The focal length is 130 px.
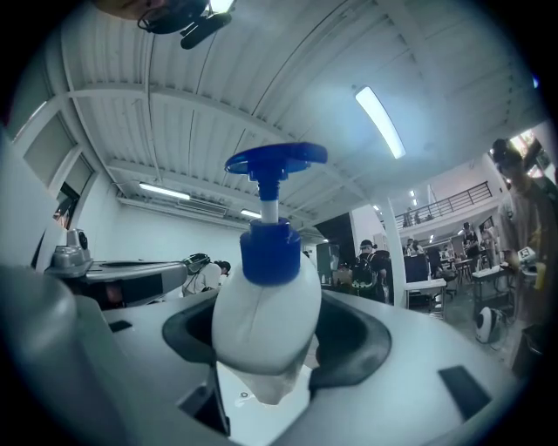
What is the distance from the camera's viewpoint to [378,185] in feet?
7.79

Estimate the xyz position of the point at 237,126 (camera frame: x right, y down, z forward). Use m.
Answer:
(-0.507, -1.295, 1.463)

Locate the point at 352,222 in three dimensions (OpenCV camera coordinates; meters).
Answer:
(1.912, -0.054, 3.012)

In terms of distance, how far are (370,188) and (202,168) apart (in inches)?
138.10

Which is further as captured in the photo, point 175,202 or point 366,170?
point 175,202

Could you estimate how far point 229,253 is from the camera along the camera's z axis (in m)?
3.87

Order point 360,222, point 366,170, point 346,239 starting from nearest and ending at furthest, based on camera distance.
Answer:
point 366,170 → point 360,222 → point 346,239

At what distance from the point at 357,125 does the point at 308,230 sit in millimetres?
3904

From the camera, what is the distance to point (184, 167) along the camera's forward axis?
6.837 feet

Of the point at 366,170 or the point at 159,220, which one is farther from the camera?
the point at 159,220

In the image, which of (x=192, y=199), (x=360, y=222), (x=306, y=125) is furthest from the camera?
(x=360, y=222)

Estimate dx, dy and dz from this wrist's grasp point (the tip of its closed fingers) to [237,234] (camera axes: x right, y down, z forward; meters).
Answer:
(-1.244, 0.274, 4.064)

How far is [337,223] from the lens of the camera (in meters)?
3.85

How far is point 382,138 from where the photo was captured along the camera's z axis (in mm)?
1396

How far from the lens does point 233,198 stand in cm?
277.7

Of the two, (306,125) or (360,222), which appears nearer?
(306,125)

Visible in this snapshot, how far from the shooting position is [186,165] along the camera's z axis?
2034 millimetres

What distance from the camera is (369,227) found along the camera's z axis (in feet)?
11.38

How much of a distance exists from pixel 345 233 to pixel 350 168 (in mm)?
2372

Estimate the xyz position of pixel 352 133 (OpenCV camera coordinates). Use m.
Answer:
(1.049, -1.250, 1.440)

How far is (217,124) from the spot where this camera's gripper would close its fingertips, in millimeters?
2032

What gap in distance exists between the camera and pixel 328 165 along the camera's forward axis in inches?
75.93

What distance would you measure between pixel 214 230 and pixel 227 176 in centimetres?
201.9

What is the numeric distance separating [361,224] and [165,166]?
476.1cm

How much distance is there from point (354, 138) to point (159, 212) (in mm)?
4761

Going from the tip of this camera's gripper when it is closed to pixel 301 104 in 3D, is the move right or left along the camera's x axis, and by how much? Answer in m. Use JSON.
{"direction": "right", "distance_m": 0.292}

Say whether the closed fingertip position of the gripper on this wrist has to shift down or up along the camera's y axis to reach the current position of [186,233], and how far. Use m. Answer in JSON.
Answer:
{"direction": "down", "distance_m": 0.208}
